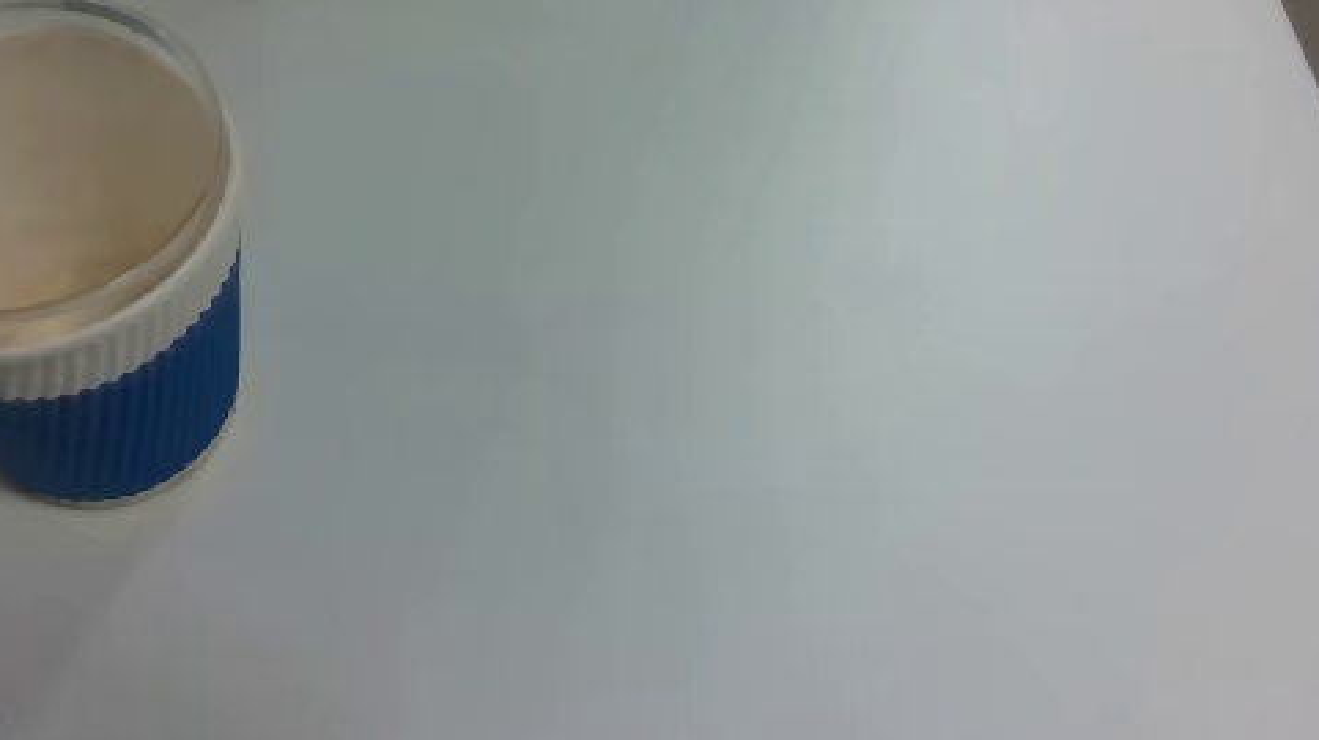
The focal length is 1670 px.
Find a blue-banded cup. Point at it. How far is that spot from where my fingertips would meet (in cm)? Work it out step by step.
Where the fingertips would meet: pixel (670, 637), depth ≈ 12.0 cm
Blue-banded cup: pixel (67, 371), depth ≈ 29.2 cm
Ahead = object depth - fingertip depth = 29.2 - 12.0 = 17.2 cm
Right of the fingertips ≈ -10.2 cm
Down from the fingertips ≈ -0.4 cm
Total distance = √(ahead² + right² + down²) = √(17.2² + (-10.2)² + (-0.4)²) = 20.0 cm
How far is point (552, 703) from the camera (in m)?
0.34
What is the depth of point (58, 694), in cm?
33.1
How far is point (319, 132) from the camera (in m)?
0.42
